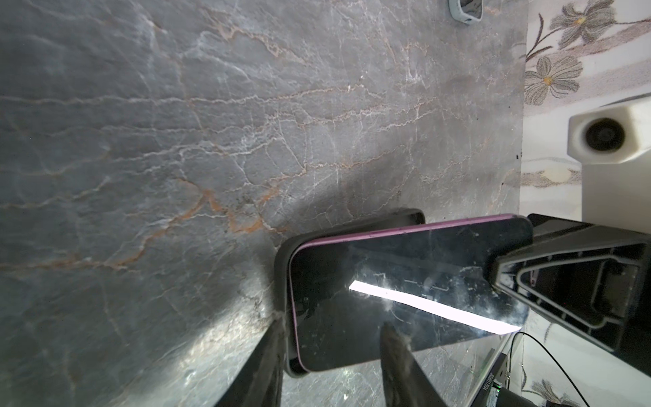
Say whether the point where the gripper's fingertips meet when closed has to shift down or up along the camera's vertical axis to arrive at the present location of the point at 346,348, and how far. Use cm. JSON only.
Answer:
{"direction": "down", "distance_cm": 2.5}

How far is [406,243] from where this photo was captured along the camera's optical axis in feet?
0.413

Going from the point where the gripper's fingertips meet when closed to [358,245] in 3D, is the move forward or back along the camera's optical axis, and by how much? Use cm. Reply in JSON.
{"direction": "forward", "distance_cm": 2.7}

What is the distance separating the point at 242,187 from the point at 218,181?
0.011 m

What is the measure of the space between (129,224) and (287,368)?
98 millimetres

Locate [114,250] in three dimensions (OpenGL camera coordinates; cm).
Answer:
(-7.9, -1.7, -8.1)

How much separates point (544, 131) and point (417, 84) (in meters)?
0.542

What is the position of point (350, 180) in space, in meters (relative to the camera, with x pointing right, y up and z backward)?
(0.012, 0.013, -0.157)

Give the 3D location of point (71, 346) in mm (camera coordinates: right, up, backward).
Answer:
(-87, -45, -76)

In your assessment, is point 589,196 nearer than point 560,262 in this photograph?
No

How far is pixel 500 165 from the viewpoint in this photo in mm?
397

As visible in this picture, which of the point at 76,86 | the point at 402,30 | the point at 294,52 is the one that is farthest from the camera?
the point at 402,30

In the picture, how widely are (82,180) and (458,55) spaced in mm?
330

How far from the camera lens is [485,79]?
32.4cm

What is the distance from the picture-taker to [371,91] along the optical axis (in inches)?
6.55

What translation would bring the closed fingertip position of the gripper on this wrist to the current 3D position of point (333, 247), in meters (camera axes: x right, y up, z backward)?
(0.001, 0.028, -0.024)

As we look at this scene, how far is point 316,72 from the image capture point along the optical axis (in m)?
0.134

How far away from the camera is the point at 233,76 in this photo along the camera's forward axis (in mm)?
104

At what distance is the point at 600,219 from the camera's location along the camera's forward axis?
151mm

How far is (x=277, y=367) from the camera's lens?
0.083 metres

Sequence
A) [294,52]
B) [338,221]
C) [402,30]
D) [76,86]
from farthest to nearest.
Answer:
[402,30], [338,221], [294,52], [76,86]

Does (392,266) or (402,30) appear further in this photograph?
(402,30)

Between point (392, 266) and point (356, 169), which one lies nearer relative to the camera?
point (392, 266)

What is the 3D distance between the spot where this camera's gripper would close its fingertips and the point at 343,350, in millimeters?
39

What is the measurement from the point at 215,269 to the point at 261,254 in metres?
0.022

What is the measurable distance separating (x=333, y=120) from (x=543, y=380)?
0.839 m

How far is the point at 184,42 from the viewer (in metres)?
0.091
